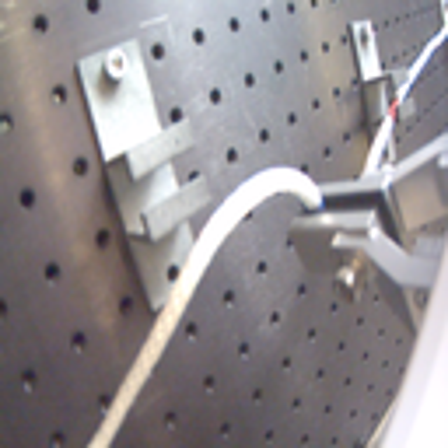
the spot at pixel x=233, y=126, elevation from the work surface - 0.0 cm.
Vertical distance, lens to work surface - 14.9 cm.
